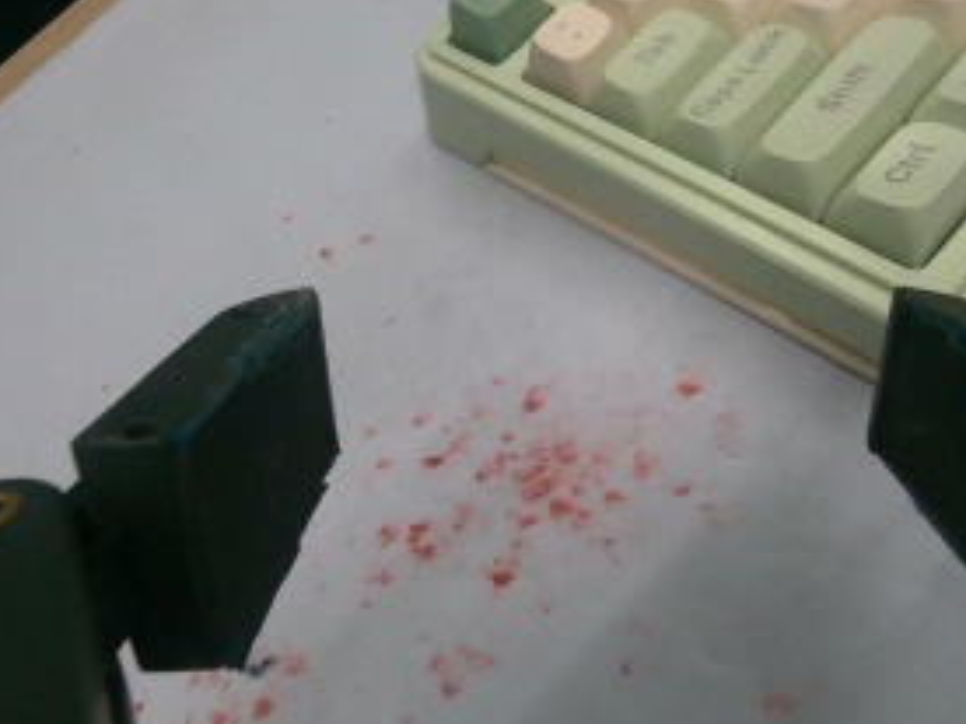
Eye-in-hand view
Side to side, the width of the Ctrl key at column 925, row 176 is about 2.3 centimetres.
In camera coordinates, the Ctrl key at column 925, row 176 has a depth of 11.9 centimetres.
